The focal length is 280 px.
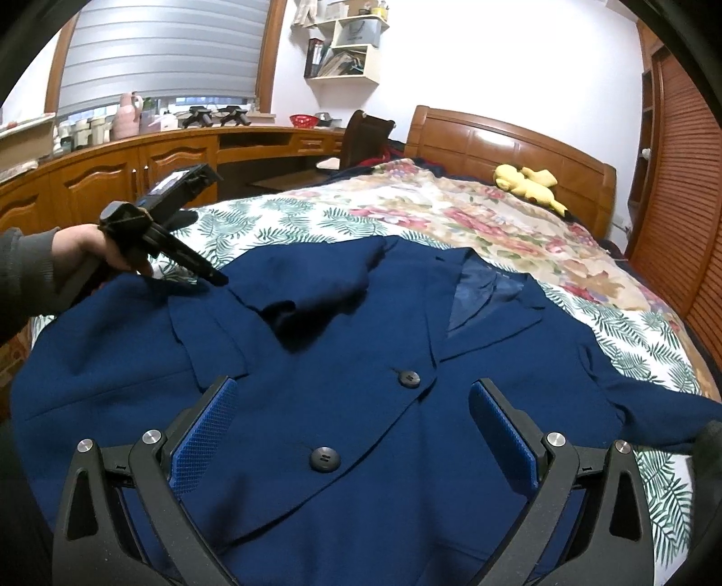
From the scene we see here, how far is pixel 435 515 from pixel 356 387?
11.6 centimetres

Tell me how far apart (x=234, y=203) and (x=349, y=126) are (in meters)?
0.789

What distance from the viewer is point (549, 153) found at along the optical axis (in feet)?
4.076

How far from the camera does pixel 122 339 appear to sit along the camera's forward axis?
0.593ft

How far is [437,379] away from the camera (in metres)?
0.237

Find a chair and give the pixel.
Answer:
(362, 136)

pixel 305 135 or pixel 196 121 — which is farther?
pixel 305 135

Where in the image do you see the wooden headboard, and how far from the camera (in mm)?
[497, 140], 1392 mm

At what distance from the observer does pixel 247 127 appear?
3.710 ft

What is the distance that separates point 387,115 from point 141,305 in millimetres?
2133

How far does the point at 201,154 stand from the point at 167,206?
1.051 m

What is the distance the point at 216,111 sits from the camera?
3.887ft

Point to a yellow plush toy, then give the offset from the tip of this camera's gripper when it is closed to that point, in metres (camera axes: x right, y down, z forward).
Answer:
(528, 181), offset (1.008, -0.712, 1.134)

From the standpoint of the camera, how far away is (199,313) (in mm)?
235

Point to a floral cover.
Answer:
[452, 212]

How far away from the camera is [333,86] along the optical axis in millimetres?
1806

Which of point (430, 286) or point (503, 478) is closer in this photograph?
point (503, 478)

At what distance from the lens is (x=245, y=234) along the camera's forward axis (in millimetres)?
486

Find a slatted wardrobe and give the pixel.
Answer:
[682,181]

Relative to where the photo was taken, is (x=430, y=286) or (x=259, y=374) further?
(x=430, y=286)

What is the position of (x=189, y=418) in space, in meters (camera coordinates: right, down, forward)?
(-0.055, 0.040, 0.075)

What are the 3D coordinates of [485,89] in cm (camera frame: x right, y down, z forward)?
(89.9, -141.9, 131.9)

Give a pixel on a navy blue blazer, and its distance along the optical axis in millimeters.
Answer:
(343, 343), 256 millimeters
